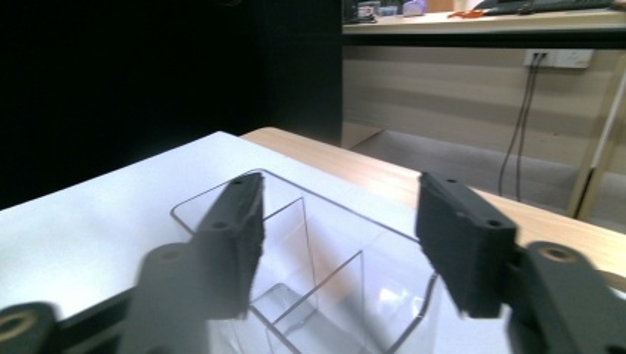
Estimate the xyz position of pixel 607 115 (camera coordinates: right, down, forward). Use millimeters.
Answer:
(953, -195, 1030)

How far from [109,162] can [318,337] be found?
1152 mm

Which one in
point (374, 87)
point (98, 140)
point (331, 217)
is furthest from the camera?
point (374, 87)

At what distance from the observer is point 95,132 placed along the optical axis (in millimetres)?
1045

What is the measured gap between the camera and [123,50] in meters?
1.042

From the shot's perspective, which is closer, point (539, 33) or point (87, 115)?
point (539, 33)

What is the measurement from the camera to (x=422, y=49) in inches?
52.37

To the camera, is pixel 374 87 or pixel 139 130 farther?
pixel 374 87

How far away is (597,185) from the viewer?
1.136 meters

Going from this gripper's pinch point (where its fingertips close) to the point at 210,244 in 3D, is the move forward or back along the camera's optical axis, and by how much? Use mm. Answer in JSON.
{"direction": "back", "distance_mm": 42}

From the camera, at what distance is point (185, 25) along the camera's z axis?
3.788 ft

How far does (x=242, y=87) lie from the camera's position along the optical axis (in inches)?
54.39

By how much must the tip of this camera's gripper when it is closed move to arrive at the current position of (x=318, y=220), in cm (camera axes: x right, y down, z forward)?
(-0.6, 1.8, 6.2)

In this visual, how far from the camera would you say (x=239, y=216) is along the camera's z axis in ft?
0.254

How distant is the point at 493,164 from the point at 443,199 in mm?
1521

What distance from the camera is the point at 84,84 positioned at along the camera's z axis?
99.5 centimetres

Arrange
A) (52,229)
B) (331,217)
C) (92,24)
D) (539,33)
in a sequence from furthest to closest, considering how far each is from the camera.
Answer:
(92,24) > (539,33) > (52,229) > (331,217)

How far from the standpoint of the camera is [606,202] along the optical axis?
117.9 centimetres

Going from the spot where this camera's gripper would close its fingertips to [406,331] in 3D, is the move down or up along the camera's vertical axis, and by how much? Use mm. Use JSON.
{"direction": "down", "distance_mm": 47}

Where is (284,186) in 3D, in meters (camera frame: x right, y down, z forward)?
(-0.017, 0.006, 0.187)

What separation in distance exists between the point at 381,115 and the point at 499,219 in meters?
1.600

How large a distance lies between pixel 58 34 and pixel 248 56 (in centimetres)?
64.4

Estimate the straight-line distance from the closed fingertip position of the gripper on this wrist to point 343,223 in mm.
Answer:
50

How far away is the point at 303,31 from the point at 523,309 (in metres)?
1.296

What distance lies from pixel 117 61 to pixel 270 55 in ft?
1.824

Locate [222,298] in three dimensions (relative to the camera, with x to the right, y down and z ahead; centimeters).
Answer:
(-2.1, 2.8, 7.3)

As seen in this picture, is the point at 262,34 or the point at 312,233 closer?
the point at 312,233
